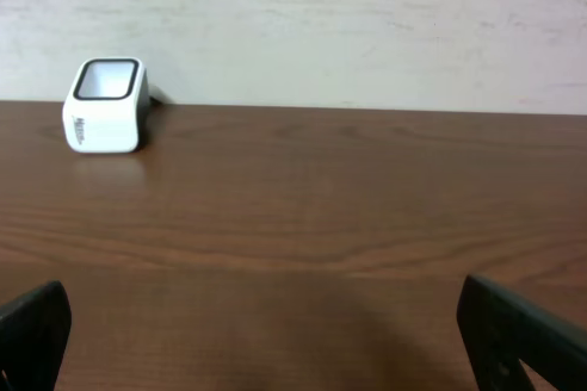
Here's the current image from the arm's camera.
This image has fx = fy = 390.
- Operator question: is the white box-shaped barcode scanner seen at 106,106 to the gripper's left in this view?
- yes
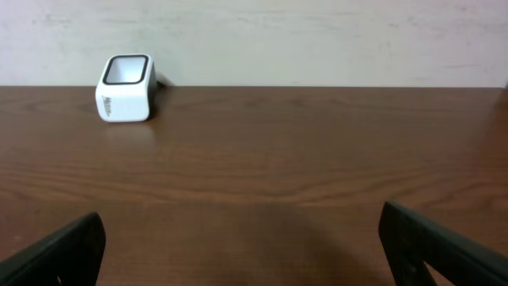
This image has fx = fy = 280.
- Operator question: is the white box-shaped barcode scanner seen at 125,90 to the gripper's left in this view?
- yes
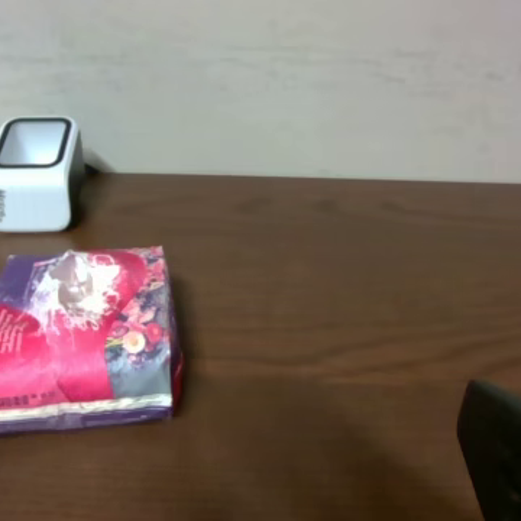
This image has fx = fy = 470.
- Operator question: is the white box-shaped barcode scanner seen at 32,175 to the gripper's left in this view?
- yes
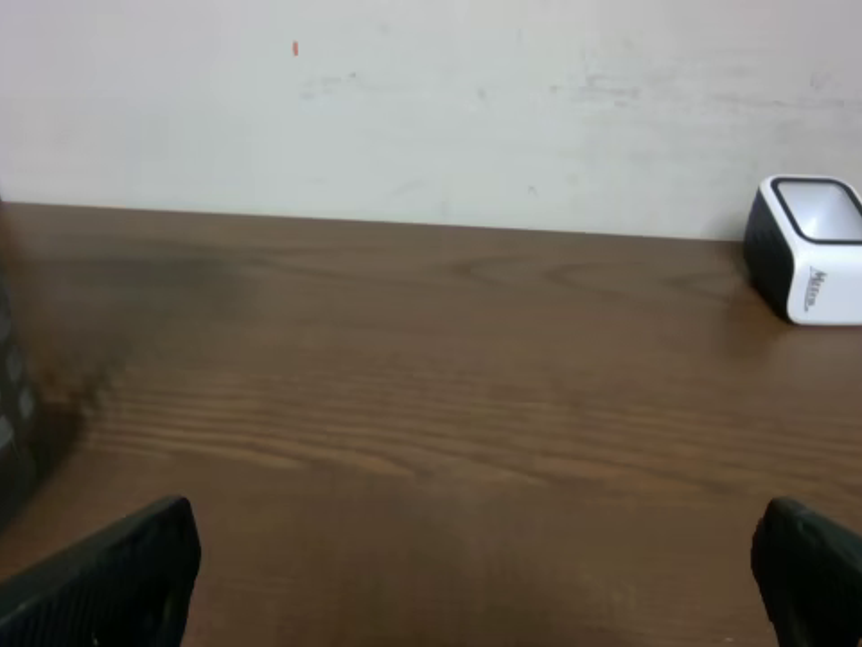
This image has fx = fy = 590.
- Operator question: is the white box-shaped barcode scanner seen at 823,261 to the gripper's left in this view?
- no
